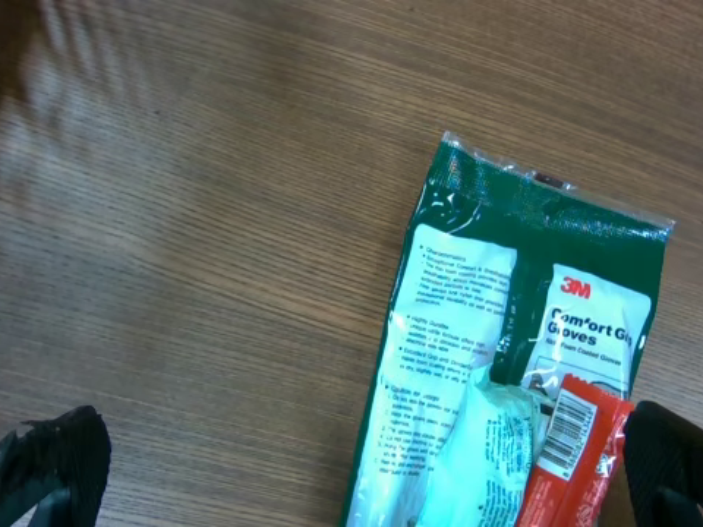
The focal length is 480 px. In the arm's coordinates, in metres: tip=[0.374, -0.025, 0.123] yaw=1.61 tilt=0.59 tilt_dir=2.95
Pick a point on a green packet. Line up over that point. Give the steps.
Green packet: pixel (527, 287)
Spot straight below the gripper: (334, 367)
Error right in the picture ≈ 0.093 m
Error up in the picture ≈ 0.038 m
Picture right, in the arm's axes = (cos(yaw), sin(yaw)) = (cos(1.61), sin(1.61)) = (-0.039, 0.999)
Picture up, in the arm's axes = (-sin(yaw), cos(yaw)) = (-0.999, -0.039)
Move = error right * picture right + error up * picture up = 0.093 * (-0.039, 0.999) + 0.038 * (-0.999, -0.039) = (-0.042, 0.091) m
New position = tip + move = (0.374, -0.025) + (-0.042, 0.091) = (0.332, 0.066) m
Distance to move = sqrt((-0.042)^2 + 0.091^2) = 0.100 m
Lined up already (within 0.02 m)? 0.100 >= 0.02, so no
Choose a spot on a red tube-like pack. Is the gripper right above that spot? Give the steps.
Red tube-like pack: pixel (583, 451)
Spot straight below the gripper: (334, 367)
Error right in the picture ≈ 0.096 m
Error up in the picture ≈ -0.029 m
Picture right, in the arm's axes = (cos(yaw), sin(yaw)) = (cos(1.61), sin(1.61)) = (-0.039, 0.999)
Picture up, in the arm's axes = (-sin(yaw), cos(yaw)) = (-0.999, -0.039)
Move = error right * picture right + error up * picture up = 0.096 * (-0.039, 0.999) + (-0.029) * (-0.999, -0.039) = (0.025, 0.097) m
New position = tip + move = (0.374, -0.025) + (0.025, 0.097) = (0.399, 0.072) m
Distance to move = sqrt(0.025^2 + 0.097^2) = 0.100 m
Lined up (within 0.02 m)? 0.100 >= 0.02, so no
